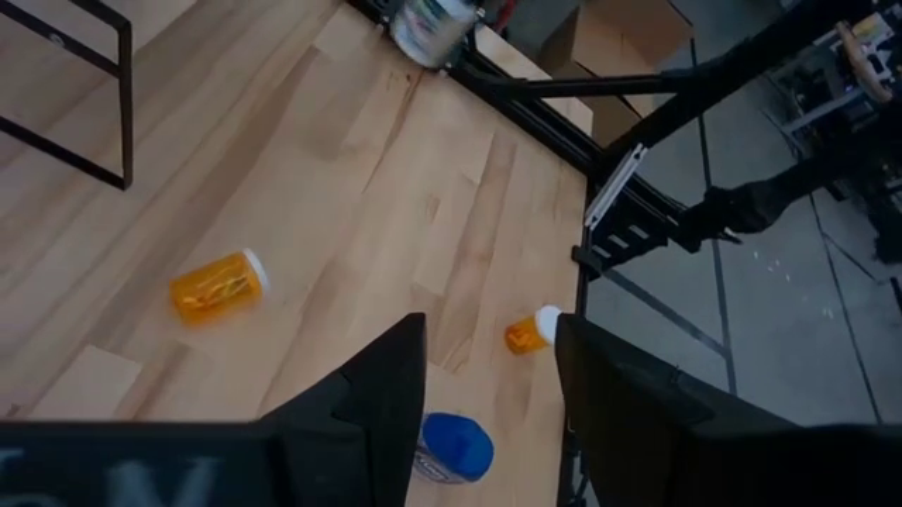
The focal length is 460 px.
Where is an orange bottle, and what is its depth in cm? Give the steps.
Pixel: (227, 286)
Edges: (209, 264), (229, 312)
Apparent size = sqrt((229 - 209)**2 + (312 - 264)**2) = 52 px
Real size ~ 4.4 cm
Distance = focal length * real size / apparent size = 460 * 4.4 / 52 = 38.9 cm
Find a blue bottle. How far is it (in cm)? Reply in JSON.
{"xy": [455, 449], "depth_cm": 37.3}
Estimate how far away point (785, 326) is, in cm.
291.7
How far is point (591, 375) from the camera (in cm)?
8.5
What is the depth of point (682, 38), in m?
2.43
